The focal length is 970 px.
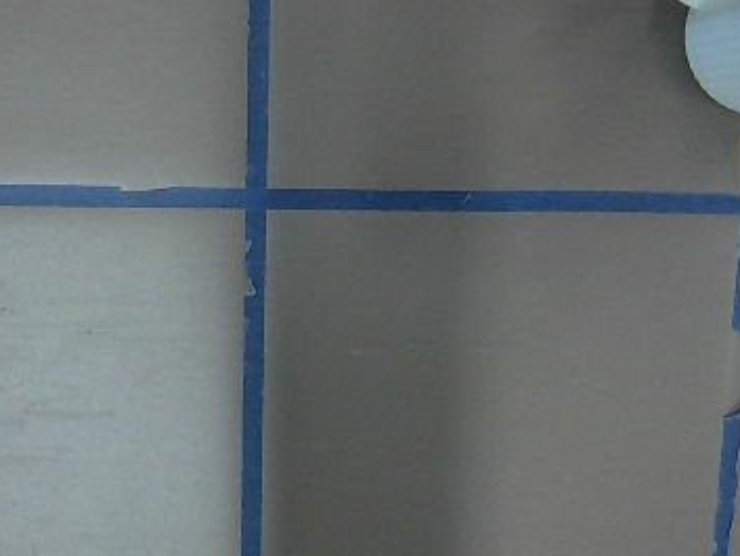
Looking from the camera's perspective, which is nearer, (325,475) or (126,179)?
(126,179)

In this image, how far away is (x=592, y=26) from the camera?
463 mm

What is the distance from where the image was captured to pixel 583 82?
0.466m

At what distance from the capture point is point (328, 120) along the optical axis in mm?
453

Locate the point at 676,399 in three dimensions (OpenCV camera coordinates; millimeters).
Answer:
(150, 60, 496)

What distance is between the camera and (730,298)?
492 millimetres

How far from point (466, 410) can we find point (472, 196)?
0.344 feet

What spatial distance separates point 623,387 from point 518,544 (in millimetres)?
95

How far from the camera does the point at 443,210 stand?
46.6cm

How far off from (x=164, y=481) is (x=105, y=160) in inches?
6.21

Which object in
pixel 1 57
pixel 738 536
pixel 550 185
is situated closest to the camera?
pixel 1 57

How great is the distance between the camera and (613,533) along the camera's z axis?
502 millimetres

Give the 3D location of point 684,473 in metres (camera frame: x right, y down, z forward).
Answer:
(0.156, 0.098, 0.502)

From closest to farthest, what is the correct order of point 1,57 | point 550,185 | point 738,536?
point 1,57
point 550,185
point 738,536

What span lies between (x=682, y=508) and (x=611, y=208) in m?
0.157

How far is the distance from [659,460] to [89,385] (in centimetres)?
28.4

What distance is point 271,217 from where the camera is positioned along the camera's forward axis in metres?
0.456

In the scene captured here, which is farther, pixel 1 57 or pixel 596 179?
pixel 596 179

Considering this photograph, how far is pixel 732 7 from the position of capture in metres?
0.412

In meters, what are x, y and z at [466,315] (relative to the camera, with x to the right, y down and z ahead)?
(0.046, 0.018, 0.475)

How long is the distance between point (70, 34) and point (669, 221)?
0.296 meters

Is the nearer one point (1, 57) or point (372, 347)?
point (1, 57)

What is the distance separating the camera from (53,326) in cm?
45.0
